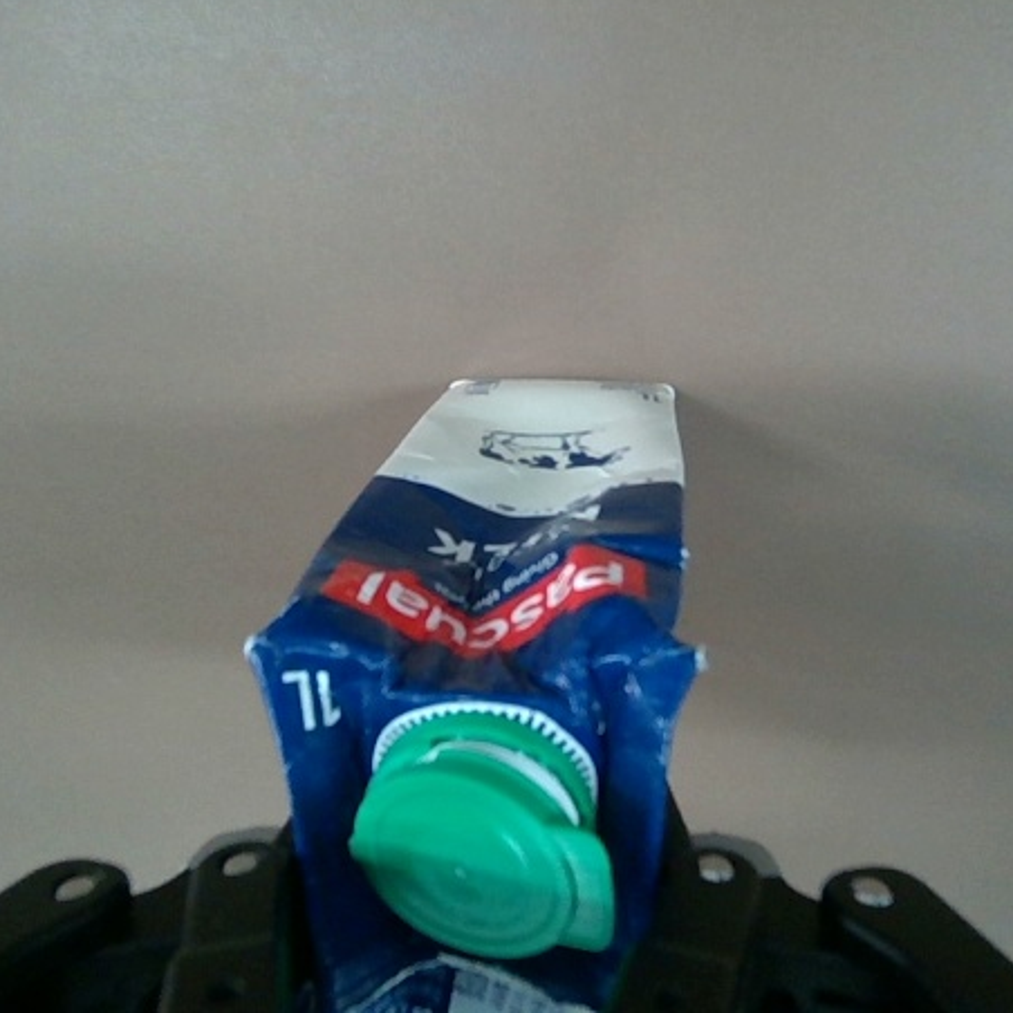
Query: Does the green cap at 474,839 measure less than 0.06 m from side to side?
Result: yes
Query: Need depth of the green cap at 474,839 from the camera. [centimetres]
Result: 10.4
